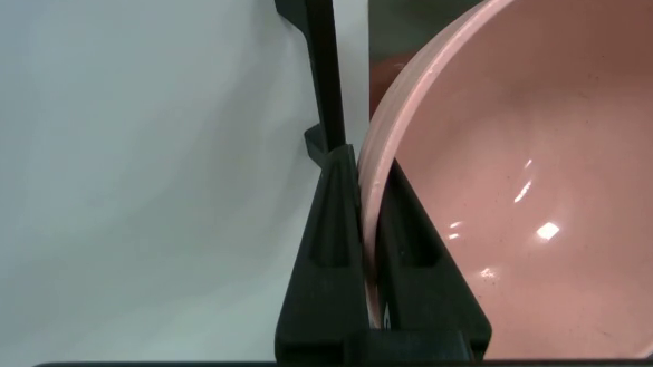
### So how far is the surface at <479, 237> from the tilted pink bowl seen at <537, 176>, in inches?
1.5in

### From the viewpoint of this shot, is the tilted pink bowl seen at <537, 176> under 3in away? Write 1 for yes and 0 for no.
0

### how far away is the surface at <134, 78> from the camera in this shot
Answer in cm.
12.0cm

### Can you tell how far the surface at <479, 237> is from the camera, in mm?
172mm

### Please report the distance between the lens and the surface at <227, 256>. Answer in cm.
20.8cm

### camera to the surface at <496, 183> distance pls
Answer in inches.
6.6in

